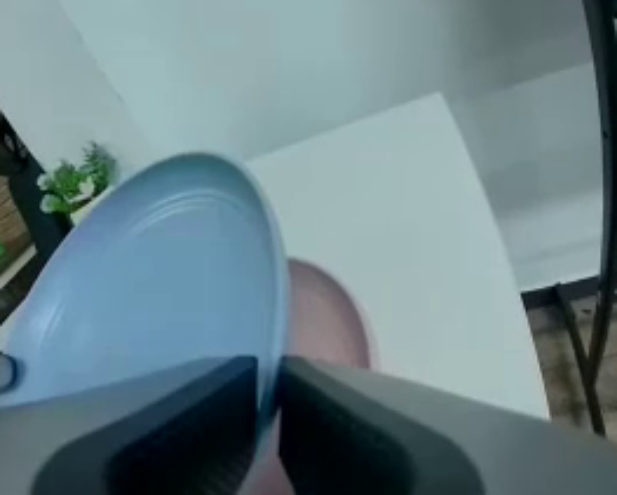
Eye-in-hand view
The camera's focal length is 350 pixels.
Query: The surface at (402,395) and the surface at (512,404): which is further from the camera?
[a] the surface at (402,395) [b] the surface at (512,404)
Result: b
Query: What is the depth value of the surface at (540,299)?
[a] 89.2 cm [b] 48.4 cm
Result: a
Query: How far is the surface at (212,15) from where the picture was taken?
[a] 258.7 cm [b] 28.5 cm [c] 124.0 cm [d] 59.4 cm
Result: d
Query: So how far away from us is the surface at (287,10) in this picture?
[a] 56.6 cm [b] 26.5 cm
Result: a
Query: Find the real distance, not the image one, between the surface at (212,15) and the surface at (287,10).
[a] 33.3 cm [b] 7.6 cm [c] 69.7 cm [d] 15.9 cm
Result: d
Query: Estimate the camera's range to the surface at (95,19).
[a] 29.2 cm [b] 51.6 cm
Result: b
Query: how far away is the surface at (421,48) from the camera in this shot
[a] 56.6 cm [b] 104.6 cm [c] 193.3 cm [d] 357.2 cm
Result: a
